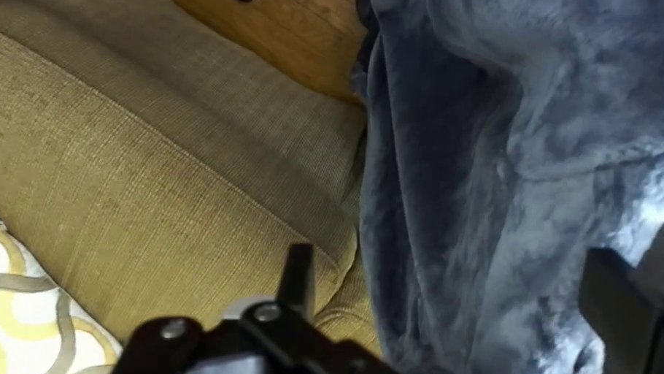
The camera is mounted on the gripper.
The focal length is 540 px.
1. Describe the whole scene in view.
A tan, ribbed upholstered seat fills the left side, with a patterned white, yellow and grey fabric in the lower left corner. Soft, plush blue-grey fabric is draped over the right side, and a brown wood-like surface shows at the top. Dark gripper parts are visible along the bottom and at the right edge.
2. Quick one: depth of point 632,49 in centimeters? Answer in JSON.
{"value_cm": 18}
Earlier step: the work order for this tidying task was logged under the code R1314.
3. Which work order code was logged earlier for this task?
R1314
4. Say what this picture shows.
A robot or hand-held gripper's view of tan ribbed upholstery beside a draped piece of plush fabric.
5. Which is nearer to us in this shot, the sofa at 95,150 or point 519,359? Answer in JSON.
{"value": "point 519,359"}
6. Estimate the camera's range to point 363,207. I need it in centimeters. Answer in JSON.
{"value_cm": 69}
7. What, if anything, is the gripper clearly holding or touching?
Nothing clearly held; contact is unclear
